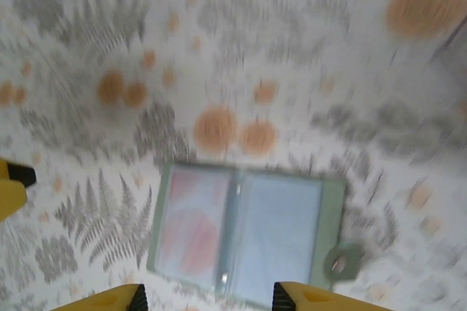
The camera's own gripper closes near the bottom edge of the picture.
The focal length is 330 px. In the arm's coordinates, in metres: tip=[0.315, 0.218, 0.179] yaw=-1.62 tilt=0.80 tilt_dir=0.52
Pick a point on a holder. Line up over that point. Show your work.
Holder: pixel (247, 234)
Going straight down, the gripper lands at: (317, 263)
Offset right in the picture ~ -0.051 m
Offset up in the picture ~ 0.023 m
Picture right, in the arm's axes = (cos(yaw), sin(yaw)) = (cos(-1.62), sin(-1.62)) = (-0.049, -0.999)
Picture up, in the arm's axes = (-sin(yaw), cos(yaw)) = (0.999, -0.049)
Move = offset right * picture right + offset up * picture up = -0.051 * (-0.049, -0.999) + 0.023 * (0.999, -0.049) = (0.025, 0.050) m
Target = tip + move = (0.315, 0.218) + (0.025, 0.050) = (0.340, 0.268) m
Distance to move = sqrt(0.025**2 + 0.050**2) = 0.056 m
Already lined up (within 0.02 m)? 0.056 >= 0.02, so no
